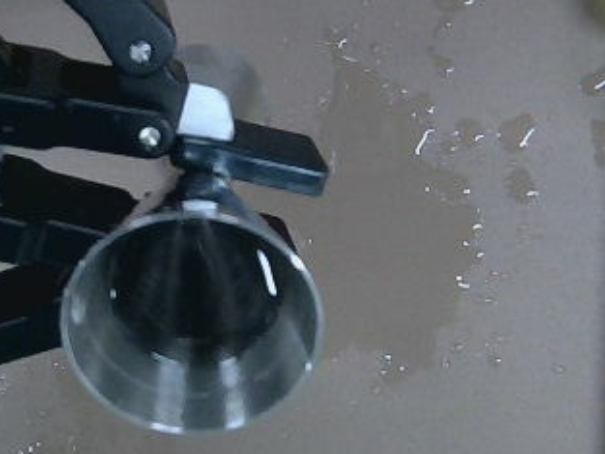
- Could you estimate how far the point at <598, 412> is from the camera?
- approximately 41.8 cm
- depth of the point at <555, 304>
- approximately 40.5 cm
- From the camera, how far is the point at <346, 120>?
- approximately 38.3 cm
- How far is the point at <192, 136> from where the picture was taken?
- approximately 20.6 cm
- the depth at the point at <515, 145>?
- approximately 38.6 cm
